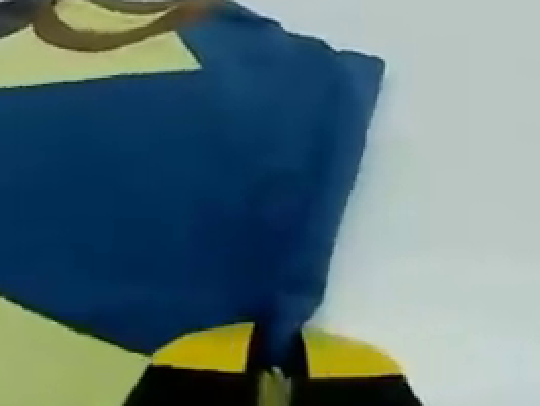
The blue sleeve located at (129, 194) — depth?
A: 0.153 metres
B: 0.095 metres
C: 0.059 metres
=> A
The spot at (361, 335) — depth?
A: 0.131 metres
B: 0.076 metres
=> A
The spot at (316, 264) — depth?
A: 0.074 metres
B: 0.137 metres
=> B
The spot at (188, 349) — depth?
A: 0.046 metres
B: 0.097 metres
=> B
